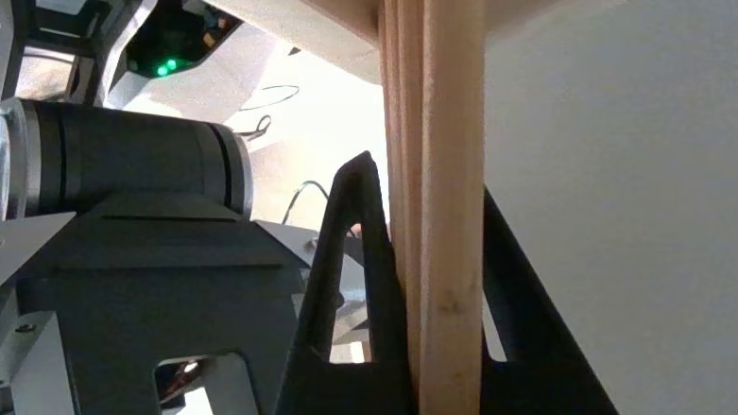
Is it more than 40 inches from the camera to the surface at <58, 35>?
Nope.

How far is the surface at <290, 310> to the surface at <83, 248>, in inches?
Roughly 5.7 inches.

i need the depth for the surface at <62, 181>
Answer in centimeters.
The surface at <62, 181> sits about 40.6 centimeters away.

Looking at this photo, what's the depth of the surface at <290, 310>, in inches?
Roughly 17.1 inches.

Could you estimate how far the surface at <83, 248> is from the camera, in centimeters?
Estimated at 36.1 centimeters.

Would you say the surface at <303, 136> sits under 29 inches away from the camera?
Nope.

